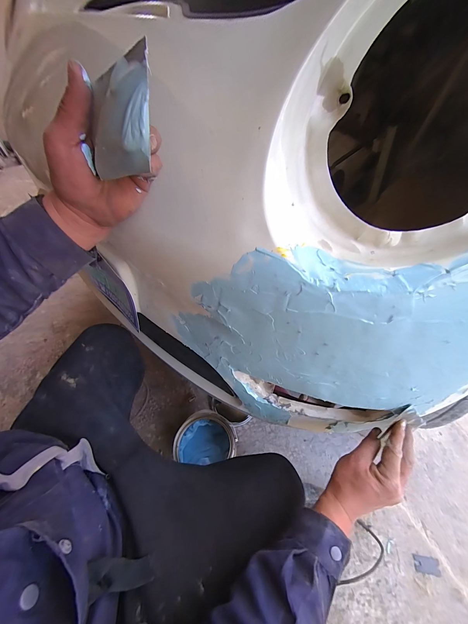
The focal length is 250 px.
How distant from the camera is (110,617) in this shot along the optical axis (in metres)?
0.293

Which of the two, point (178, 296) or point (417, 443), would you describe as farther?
point (417, 443)

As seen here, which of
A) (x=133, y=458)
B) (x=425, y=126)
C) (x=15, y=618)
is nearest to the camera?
(x=15, y=618)

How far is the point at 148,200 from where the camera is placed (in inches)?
11.86

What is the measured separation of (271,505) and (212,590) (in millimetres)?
134

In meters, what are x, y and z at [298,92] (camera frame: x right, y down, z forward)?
(0.062, -0.210, 0.242)

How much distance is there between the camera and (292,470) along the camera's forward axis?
485mm

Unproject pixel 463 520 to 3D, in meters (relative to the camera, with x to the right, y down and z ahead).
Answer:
(0.600, 0.545, 0.658)

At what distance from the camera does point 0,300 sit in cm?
30.3

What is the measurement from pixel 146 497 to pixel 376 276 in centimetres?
45.5

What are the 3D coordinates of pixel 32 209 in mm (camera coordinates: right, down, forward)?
(-228, -116, 285)

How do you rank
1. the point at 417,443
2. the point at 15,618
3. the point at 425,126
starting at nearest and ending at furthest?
the point at 15,618
the point at 425,126
the point at 417,443

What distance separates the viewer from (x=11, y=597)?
185mm

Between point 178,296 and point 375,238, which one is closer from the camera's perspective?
point 375,238

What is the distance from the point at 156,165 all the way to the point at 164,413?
795mm

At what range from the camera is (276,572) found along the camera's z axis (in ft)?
1.020

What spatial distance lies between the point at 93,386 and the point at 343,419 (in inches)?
19.40

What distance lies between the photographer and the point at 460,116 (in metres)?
0.564

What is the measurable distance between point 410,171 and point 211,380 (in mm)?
754

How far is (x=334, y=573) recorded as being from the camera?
1.036 feet

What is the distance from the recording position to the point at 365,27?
217 millimetres

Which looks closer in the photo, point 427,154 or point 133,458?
point 133,458

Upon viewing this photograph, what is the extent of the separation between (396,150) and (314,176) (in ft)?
1.701
